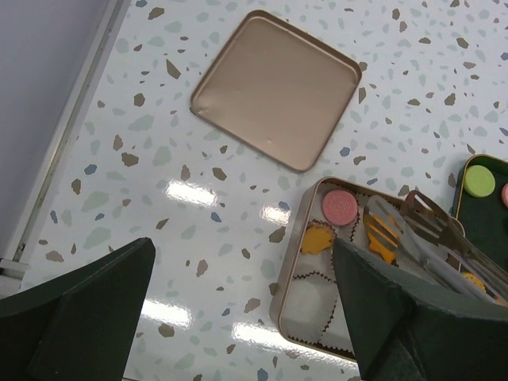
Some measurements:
<question>Could you estimate how far the pink cookie is from the camera? Report lengths in inches. A rough figure will do. Number only.</question>
<answer>15</answer>
<question>Could you estimate how far the counter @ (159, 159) is from the camera? Report lengths in inches. A rough figure will do. Number only.</question>
<answer>15</answer>
<question>Could you estimate how far the lid is from the camera? Report lengths in inches. A rough figure will do. Number only.</question>
<answer>17</answer>
<question>In the real world, how wide is the lid? Report lengths in inches. A rough figure will do. Number only.</question>
<answer>7</answer>
<question>narrower than 4 inches, the pink cookie? Write 1 for yes and 0 for no.</question>
<answer>1</answer>
